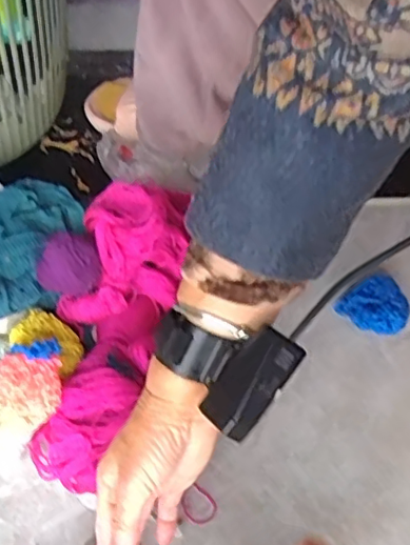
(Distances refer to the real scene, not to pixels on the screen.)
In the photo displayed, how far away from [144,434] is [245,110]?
0.696ft

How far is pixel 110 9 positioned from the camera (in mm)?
1008

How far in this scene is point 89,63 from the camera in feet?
2.893

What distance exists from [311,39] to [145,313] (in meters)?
0.386

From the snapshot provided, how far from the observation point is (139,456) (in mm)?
406

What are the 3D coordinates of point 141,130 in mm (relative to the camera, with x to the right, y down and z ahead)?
(-75, -161, 731)

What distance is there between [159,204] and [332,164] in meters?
0.279

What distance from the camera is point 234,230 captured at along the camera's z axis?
381 millimetres

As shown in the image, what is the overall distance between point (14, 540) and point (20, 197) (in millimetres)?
368

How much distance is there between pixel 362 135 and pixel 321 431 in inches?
15.37

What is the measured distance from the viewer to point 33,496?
604mm

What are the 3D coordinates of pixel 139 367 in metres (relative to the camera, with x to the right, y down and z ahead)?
(-0.065, 0.095, 0.607)

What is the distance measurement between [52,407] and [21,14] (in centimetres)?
40.6

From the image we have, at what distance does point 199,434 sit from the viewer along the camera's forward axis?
42.9 centimetres

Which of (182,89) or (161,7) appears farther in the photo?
(182,89)

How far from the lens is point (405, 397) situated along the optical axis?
70.3cm

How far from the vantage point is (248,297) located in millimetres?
394

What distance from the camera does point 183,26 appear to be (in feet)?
1.685

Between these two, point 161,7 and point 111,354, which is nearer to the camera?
point 161,7

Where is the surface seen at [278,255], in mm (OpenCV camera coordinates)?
(42, -9, 382)

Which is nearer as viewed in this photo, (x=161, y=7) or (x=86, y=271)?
(x=161, y=7)
